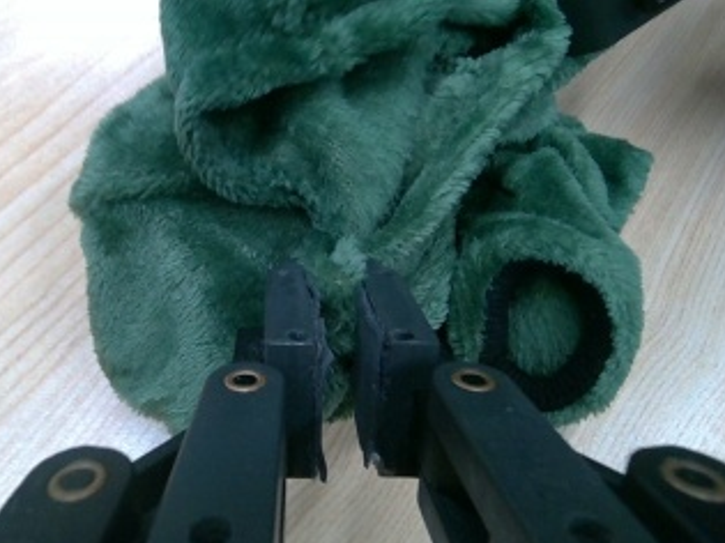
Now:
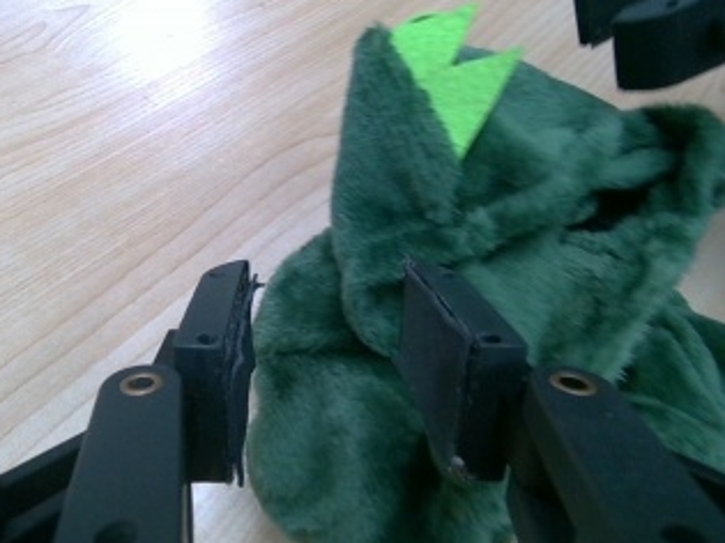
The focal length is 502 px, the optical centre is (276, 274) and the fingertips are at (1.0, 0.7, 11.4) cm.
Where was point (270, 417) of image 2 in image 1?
[98, 277]
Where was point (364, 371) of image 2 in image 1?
[200, 217]
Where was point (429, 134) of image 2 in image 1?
out of view
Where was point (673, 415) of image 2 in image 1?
[546, 223]
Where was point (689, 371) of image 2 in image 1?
[570, 183]
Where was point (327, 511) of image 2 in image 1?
[174, 374]
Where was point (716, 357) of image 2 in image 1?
[604, 170]
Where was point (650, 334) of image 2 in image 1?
[532, 153]
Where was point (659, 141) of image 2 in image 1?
out of view
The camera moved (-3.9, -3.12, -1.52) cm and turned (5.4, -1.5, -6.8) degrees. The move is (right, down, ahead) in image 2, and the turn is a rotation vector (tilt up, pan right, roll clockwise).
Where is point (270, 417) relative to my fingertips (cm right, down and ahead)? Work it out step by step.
Same point in image 1: (98, 277)
Lens distortion: small
With the camera's turn undone = (98, 277) rotated by (-5.4, 1.5, 6.8) degrees = (110, 304)
Disparity in x = 110 - 270 = -160 px
Pixels from centre = 110 - 276 = -166 px
Depth = (focal length * move right - pixels from centre * move ahead) / disparity = (502 * (-3.9) - (-166) * (-1.52)) / (-160) = (-1957.8 - 252.32) / (-160) = -2210.12 / (-160) = 13.8 cm
Right of the camera = (x - centre x) * depth / focal length = (270 - 276) * 13.8 / 502 = -0.2 cm
Down from the camera = (y - centre y) * depth / focal length = (417 - 274) * 13.8 / 502 = 3.9 cm
Offset = (right, down, depth) - fingertips = (-0.2, 3.9, 13.8) - (1.0, 0.7, 11.4) = (-1.2, 3.2, 2.4) cm
Between the fingers? no
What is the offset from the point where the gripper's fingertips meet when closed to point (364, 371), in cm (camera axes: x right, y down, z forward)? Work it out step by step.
Same point in image 1: (200, 217)
Lens distortion: small
With the camera's turn undone = (200, 217) rotated by (-5.4, 1.5, 6.8) degrees = (218, 257)
Disparity in x = 218 - 364 = -146 px
Pixels from centre = 218 - 276 = -58 px
Depth = (focal length * move right - pixels from centre * move ahead) / disparity = (502 * (-3.9) - (-58) * (-1.52)) / (-146) = (-1957.8 - 88.16) / (-146) = -2045.96 / (-146) = 14.0 cm
Right of the camera = (x - centre x) * depth / focal length = (364 - 276) * 14.0 / 502 = 2.5 cm
Down from the camera = (y - centre y) * depth / focal length = (371 - 274) * 14.0 / 502 = 2.7 cm
Offset = (right, down, depth) - fingertips = (2.5, 2.7, 14.0) - (1.0, 0.7, 11.4) = (1.5, 2.0, 2.6) cm
Between the fingers? no
